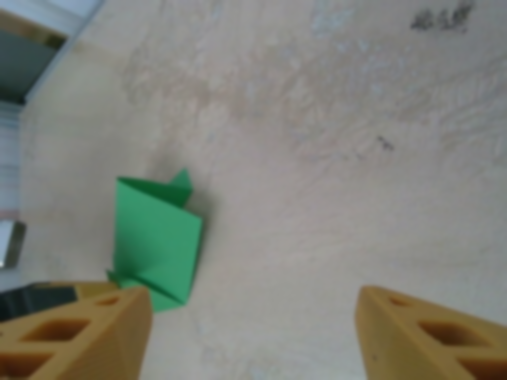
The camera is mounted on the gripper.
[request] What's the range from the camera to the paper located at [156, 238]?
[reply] Roughly 29.2 cm.
